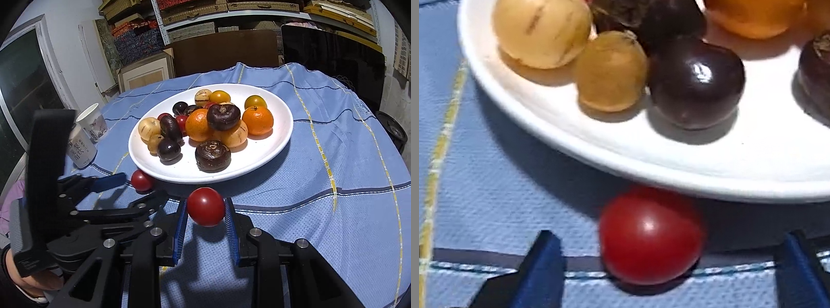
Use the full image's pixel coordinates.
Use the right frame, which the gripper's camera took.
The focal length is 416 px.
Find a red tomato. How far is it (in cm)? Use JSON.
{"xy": [651, 236], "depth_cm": 10.8}
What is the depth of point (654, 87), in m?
0.136
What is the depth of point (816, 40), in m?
0.146
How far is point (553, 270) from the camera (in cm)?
11.0
